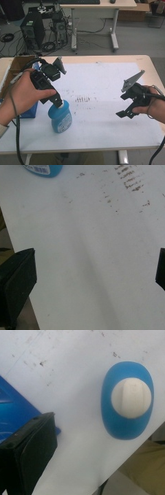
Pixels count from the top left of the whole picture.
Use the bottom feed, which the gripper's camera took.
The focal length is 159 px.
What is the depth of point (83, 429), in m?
0.325
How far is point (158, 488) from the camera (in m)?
0.461
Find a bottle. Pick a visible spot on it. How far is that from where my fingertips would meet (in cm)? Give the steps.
Where the fingertips would meet: at (120, 419), depth ~ 11.4 cm
Bottle: at (127, 400), depth ~ 12.3 cm
Ahead = object depth - fingertip depth = 12.3 - 11.4 = 0.9 cm
Right of the fingertips ~ 0.6 cm
Down from the fingertips ~ -1.4 cm
Straight-line distance = sqrt(ahead**2 + right**2 + down**2) = sqrt(0.9**2 + 0.6**2 + (-1.4)**2) = 1.8 cm
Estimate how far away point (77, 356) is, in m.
0.307
